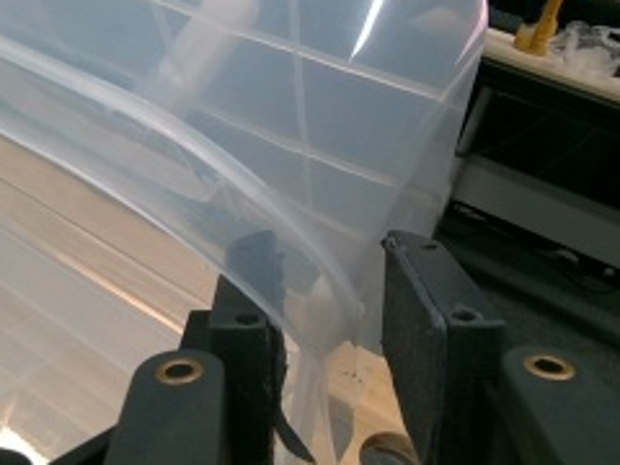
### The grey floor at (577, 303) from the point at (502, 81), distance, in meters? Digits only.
1.04

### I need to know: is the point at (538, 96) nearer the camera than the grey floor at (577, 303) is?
Yes.

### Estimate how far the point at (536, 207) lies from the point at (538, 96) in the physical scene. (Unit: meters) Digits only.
0.65

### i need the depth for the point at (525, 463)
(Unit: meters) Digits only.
0.07

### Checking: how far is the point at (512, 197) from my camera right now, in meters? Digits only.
1.57

